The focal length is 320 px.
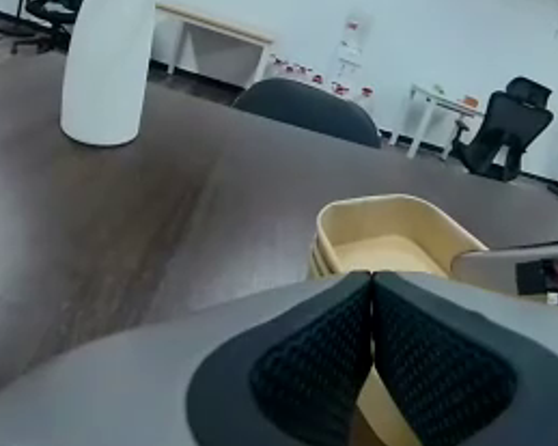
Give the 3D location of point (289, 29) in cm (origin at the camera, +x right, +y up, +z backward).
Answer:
(3.1, 176.0, -266.0)

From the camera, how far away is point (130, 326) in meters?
0.207

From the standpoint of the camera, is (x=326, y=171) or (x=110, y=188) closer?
(x=110, y=188)

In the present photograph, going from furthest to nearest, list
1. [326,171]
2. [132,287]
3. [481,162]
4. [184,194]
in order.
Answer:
[481,162]
[326,171]
[184,194]
[132,287]

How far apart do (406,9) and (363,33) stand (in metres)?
0.517

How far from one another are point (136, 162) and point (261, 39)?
2.049 meters

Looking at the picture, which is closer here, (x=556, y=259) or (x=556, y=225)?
(x=556, y=259)

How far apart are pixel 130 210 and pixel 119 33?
0.557ft

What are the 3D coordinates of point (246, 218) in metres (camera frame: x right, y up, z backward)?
(-0.031, 0.004, -0.328)

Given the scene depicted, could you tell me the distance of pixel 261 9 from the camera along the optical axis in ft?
8.438

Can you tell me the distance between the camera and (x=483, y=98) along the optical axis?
2.953 metres

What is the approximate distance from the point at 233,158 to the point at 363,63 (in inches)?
114.47

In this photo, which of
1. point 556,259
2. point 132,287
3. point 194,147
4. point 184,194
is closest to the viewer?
point 556,259

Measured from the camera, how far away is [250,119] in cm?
54.9

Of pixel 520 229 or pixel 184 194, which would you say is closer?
pixel 184 194

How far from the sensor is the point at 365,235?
265 millimetres

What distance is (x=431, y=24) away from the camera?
2556 millimetres

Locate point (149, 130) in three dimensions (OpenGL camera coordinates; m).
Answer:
(-0.169, 0.110, -0.411)

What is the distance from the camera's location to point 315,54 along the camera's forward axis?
2776 mm

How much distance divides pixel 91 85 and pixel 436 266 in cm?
36.3

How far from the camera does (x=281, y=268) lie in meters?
0.285

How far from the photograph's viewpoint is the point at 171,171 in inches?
13.91

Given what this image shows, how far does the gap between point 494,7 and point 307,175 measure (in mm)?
3642
